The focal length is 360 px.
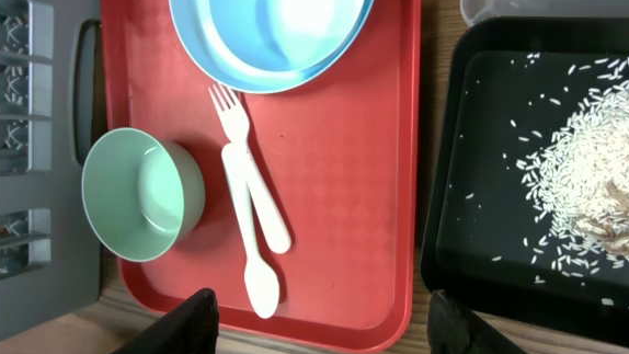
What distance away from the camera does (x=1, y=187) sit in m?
0.308

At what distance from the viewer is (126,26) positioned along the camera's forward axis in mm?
354

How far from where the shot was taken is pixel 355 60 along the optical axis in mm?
278

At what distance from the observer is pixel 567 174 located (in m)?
0.236

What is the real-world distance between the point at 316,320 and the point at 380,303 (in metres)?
0.063

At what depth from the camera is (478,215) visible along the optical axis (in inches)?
10.22

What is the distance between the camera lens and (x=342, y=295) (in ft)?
1.001

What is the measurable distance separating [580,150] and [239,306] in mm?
308

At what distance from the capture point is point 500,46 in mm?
238

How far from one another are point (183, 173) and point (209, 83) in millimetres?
88

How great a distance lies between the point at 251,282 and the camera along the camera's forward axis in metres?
0.324

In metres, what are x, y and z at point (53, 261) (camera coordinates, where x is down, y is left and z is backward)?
(0.085, 0.263, -0.360)

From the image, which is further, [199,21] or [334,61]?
[199,21]

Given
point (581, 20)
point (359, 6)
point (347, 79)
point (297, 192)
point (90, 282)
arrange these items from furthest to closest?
point (90, 282) → point (297, 192) → point (347, 79) → point (359, 6) → point (581, 20)

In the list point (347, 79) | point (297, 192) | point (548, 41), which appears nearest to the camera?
point (548, 41)

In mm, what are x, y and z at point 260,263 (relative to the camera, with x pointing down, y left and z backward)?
(77, 48, -319)

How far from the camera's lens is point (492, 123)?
9.82 inches

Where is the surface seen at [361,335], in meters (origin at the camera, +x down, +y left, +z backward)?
(0.134, -0.040, -0.299)

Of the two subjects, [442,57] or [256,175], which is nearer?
[442,57]

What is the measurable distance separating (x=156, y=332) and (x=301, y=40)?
10.26 inches

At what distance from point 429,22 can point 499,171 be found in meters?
0.120

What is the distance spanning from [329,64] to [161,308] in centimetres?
29.3

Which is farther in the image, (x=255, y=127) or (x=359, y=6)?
(x=255, y=127)
